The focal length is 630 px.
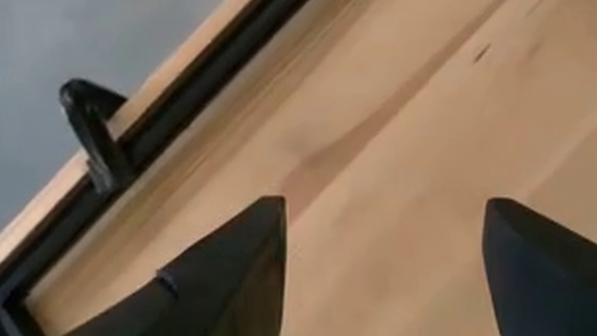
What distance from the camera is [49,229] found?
0.420 m

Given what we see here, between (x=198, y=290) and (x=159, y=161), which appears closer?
(x=198, y=290)

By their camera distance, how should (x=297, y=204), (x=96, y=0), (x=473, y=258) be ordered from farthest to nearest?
(x=96, y=0) > (x=297, y=204) > (x=473, y=258)

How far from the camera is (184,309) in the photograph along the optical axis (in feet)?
0.226

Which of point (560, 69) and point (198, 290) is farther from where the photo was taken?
point (560, 69)

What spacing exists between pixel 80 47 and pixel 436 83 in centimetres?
133.1

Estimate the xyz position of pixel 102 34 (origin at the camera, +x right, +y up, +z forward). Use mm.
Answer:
(-468, 322, 1526)

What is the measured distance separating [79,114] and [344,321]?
21.0 centimetres

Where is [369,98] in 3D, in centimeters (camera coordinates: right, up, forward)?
(4.4, 4.3, 38.5)

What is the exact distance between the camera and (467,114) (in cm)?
36.7

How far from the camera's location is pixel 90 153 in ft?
1.337

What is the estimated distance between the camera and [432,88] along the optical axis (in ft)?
1.230

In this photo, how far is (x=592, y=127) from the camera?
0.345m

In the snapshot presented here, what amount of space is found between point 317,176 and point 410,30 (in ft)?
0.352

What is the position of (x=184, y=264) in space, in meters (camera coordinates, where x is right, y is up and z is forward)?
(-0.014, -0.012, 0.080)

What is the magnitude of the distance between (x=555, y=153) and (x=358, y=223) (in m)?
0.120

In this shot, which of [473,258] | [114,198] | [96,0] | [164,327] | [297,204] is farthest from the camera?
[96,0]

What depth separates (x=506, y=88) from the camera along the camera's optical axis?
36.2cm

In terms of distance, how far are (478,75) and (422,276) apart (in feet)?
0.401

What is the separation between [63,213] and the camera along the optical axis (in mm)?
419

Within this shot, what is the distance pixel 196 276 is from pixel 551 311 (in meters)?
0.045

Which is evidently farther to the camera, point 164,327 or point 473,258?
point 473,258

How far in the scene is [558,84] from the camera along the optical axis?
354 millimetres
